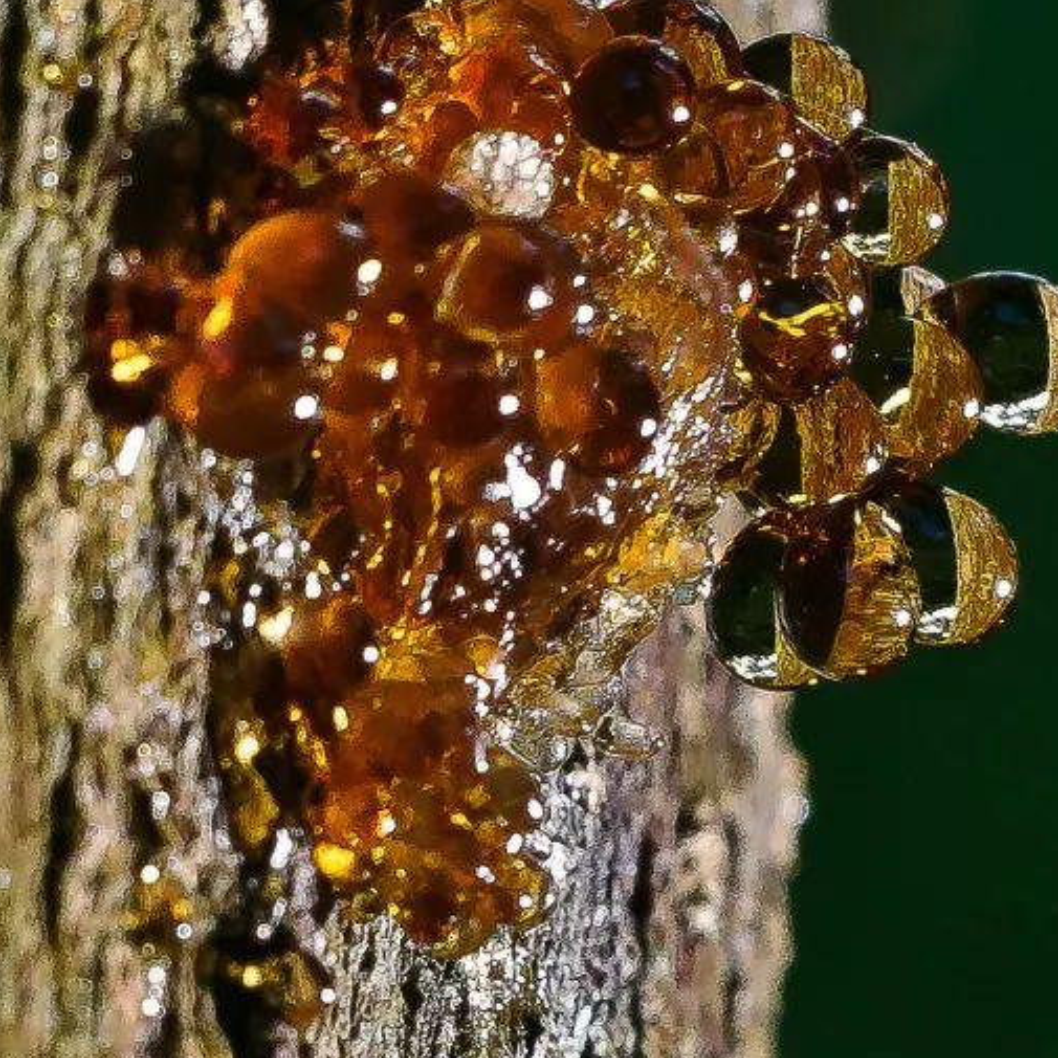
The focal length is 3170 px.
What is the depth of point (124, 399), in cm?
6.7
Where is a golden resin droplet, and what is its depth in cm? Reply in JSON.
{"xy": [847, 591], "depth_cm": 7.6}
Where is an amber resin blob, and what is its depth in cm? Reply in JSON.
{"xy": [554, 403], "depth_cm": 6.8}
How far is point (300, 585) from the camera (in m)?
0.071
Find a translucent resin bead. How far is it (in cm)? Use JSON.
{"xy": [1023, 348], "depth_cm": 7.8}
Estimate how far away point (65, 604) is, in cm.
6.6
